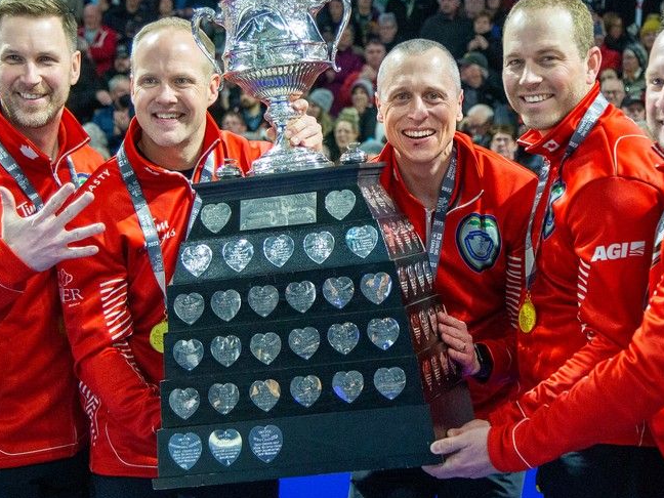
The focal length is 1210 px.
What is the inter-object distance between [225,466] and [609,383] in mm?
912

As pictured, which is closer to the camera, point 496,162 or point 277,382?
point 277,382

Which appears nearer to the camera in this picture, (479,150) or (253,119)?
(479,150)

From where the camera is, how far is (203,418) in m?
2.88

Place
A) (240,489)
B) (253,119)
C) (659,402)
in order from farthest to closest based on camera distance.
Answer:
(253,119) → (240,489) → (659,402)

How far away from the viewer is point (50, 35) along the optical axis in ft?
11.2

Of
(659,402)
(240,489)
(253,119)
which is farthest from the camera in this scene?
(253,119)

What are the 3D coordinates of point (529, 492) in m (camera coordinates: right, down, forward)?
(0.79, 0.97, 4.80)

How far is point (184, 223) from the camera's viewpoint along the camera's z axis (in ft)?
10.6

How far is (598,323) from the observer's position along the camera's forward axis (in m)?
2.91

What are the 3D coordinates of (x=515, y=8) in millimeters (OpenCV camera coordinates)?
(488, -637, 3232)

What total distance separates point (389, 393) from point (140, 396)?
65 centimetres

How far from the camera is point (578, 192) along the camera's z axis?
2945 millimetres

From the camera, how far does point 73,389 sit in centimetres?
338

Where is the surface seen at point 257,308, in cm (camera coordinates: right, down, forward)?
(-18, 14, 287)

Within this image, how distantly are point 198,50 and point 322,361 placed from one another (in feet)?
3.10

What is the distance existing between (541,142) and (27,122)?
141 centimetres

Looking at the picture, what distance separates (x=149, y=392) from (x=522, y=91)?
4.04ft

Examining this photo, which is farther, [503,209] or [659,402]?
[503,209]

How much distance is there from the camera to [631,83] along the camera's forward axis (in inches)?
390

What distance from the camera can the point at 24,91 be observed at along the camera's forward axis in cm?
339

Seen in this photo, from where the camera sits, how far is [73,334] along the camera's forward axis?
3.15 metres

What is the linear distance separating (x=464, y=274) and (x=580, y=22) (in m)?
0.75
